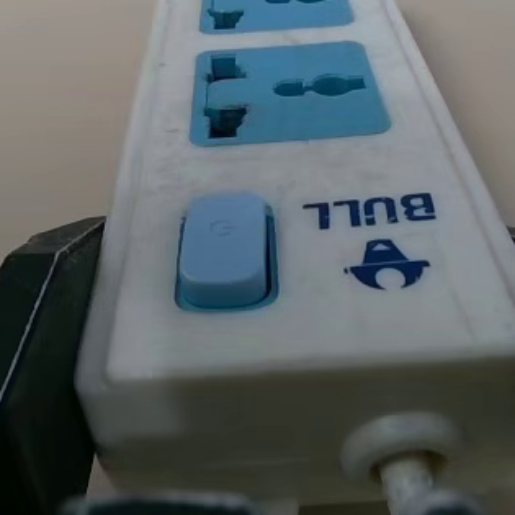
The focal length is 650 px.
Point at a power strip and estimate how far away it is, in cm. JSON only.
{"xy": [316, 309], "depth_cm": 7.2}
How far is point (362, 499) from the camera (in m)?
0.079
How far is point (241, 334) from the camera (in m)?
0.070
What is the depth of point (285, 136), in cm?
9.9
